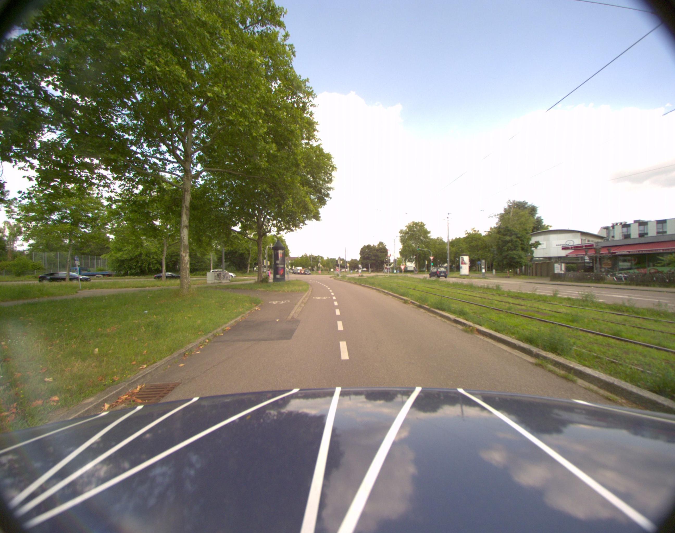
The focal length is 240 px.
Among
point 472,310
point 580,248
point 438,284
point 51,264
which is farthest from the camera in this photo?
point 51,264

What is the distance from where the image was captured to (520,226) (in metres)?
36.4

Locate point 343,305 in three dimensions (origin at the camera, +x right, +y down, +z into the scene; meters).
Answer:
(0.22, 1.60, 10.54)

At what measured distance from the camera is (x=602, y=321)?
23.1ft

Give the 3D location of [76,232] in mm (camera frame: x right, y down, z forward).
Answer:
(-30714, -4237, 27736)

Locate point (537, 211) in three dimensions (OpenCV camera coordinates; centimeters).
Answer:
(4759, -1366, 5679)

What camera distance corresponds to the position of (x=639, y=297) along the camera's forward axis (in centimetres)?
1289

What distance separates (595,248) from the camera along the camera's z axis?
73.6 ft

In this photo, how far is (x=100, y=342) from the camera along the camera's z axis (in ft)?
16.1

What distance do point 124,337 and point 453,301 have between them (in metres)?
11.7

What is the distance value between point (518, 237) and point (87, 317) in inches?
1795

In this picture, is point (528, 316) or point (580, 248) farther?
point (580, 248)

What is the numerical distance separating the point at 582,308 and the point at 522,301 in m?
2.24

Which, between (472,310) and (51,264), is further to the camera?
(51,264)

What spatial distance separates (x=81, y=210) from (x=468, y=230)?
7648cm

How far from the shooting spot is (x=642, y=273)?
1866 cm

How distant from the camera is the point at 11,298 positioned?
1168cm

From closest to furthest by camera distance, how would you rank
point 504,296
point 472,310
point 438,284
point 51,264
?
point 472,310 < point 504,296 < point 438,284 < point 51,264

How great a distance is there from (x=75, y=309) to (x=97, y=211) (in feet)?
102

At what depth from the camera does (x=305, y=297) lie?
41.6 feet

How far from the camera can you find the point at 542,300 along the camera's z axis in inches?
418

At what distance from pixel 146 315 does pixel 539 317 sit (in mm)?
12649

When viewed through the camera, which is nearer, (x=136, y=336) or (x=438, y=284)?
(x=136, y=336)
